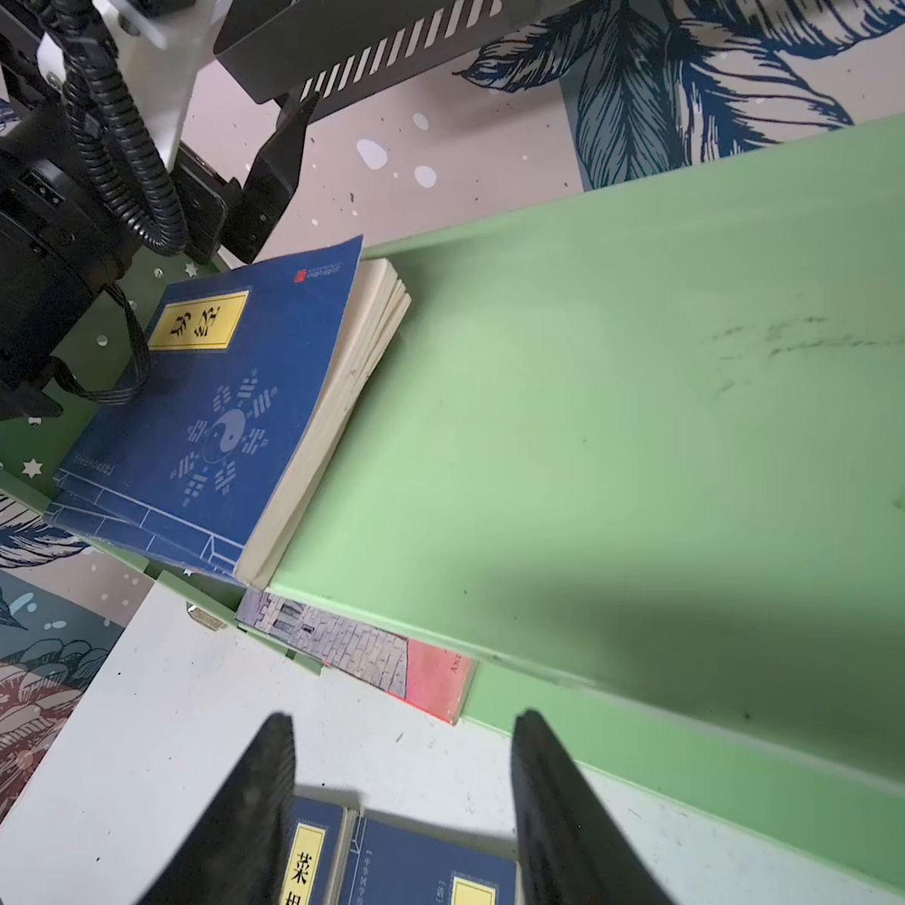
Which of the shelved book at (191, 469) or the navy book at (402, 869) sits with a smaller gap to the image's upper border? the shelved book
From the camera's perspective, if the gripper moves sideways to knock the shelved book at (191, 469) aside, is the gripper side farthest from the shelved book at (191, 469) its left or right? right
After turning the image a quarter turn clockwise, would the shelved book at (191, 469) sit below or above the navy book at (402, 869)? above
